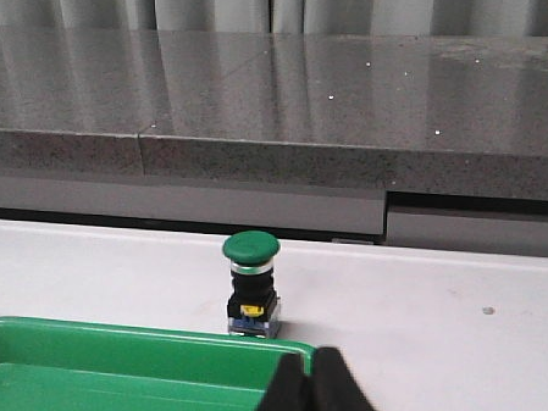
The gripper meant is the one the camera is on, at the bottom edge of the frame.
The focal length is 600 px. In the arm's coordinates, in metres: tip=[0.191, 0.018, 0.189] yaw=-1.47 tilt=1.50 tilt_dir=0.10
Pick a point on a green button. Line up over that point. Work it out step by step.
Green button: at (252, 246)
Going straight down, the gripper lands: below the image
Error right in the image: about -0.039 m
Error up in the image: about 0.264 m
Image right, in the arm's axes = (cos(yaw), sin(yaw)) = (cos(-1.47), sin(-1.47)) = (0.101, -0.995)
Image up, in the arm's axes = (-sin(yaw), cos(yaw)) = (0.995, 0.101)
Move = error right * image right + error up * image up = -0.039 * (0.101, -0.995) + 0.264 * (0.995, 0.101) = (0.259, 0.065) m
Target = tip + move = (0.191, 0.018) + (0.259, 0.065) = (0.450, 0.083) m
Length of the move = sqrt(0.259^2 + 0.065^2) = 0.267 m
Lined up already (within 0.02 m)? 0.267 >= 0.02, so no
